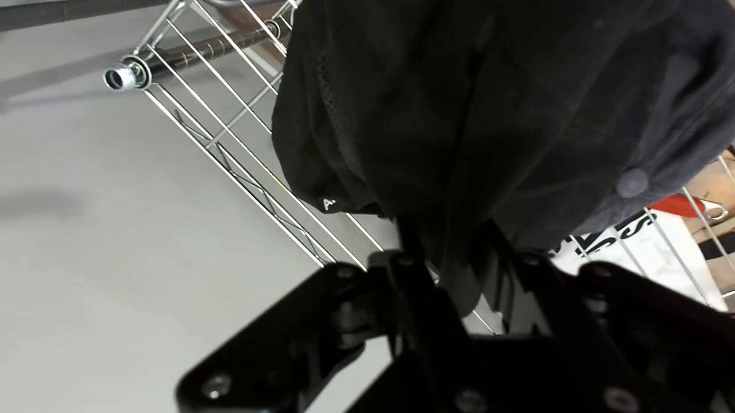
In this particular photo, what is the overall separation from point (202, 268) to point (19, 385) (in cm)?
26.9

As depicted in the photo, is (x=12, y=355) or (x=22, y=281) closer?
(x=12, y=355)

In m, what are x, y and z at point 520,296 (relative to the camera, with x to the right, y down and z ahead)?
(0.043, 0.026, 0.120)

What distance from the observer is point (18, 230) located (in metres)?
0.53

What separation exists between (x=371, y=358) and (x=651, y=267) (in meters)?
0.51

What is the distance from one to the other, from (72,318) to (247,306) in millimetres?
242

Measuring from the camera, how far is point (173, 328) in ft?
1.92

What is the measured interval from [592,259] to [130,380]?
2.233ft

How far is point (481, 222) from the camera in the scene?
0.536ft

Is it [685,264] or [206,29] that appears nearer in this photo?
[685,264]

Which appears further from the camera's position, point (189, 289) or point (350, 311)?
point (189, 289)

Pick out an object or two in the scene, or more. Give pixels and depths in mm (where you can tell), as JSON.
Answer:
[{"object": "red handle", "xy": [677, 206], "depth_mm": 591}, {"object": "white sheet", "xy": [652, 272]}]

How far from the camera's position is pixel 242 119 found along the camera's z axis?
39.41 inches

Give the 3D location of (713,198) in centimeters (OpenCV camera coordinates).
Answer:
(50.1, -1.3, 61.6)

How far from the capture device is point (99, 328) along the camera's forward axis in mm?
524

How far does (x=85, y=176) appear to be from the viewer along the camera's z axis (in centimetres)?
64.2

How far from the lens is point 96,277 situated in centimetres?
55.9

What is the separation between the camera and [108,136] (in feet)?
2.35
